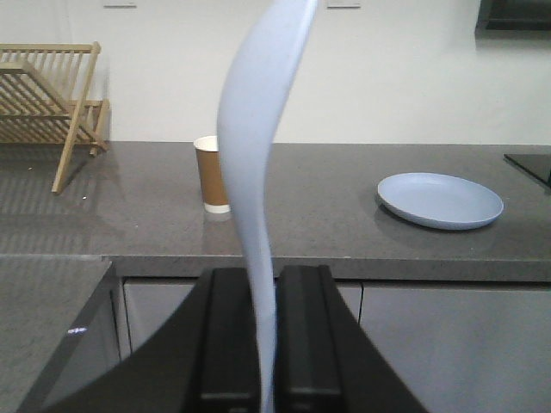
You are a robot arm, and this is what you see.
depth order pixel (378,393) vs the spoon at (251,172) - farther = spoon at (251,172)
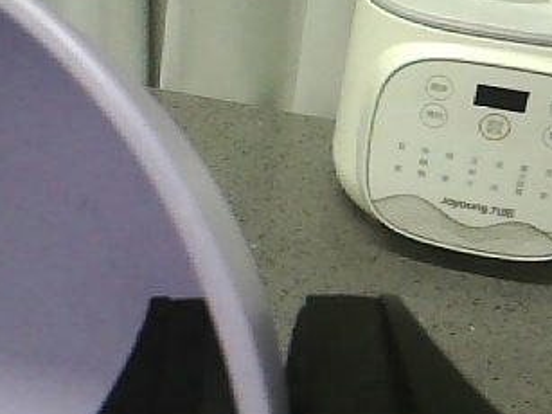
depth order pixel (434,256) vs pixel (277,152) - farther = pixel (277,152)
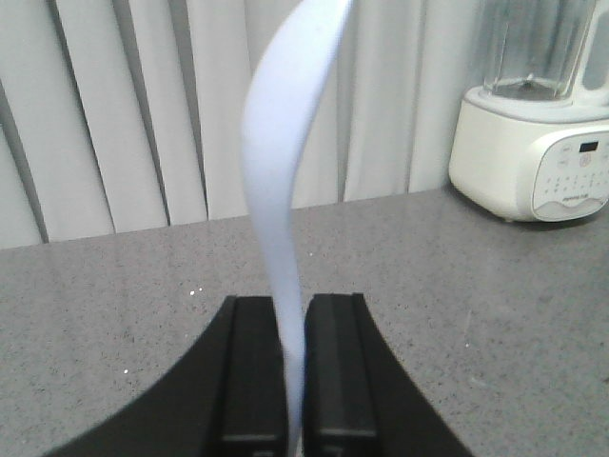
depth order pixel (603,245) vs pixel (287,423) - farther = pixel (603,245)
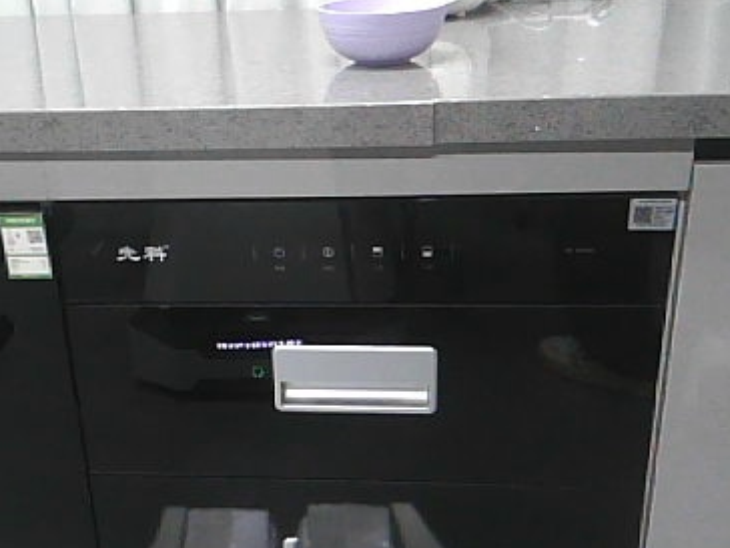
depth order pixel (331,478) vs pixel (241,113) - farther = pixel (331,478)
